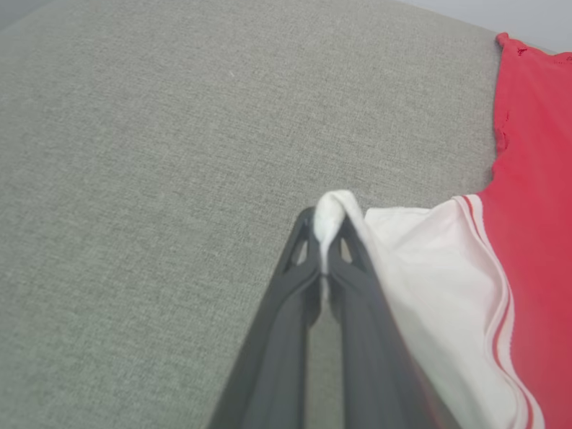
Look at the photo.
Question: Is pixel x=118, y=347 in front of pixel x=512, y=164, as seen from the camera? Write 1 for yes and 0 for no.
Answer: 1

